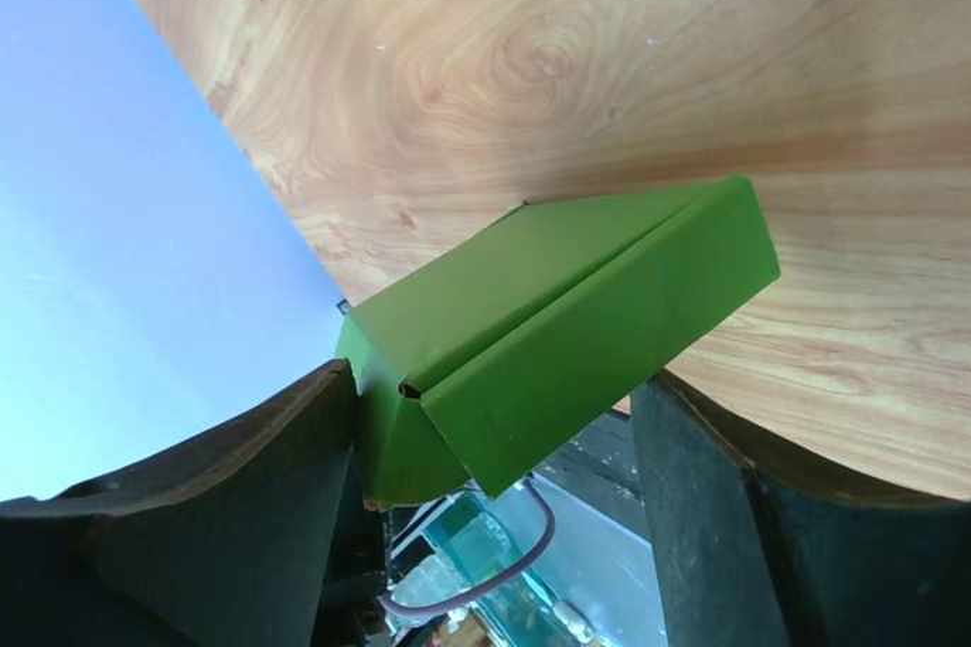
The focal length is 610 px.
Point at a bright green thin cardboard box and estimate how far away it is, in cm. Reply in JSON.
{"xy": [508, 341], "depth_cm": 11.4}
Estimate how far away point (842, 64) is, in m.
0.114
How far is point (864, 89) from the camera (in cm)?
11.4
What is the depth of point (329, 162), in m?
0.414
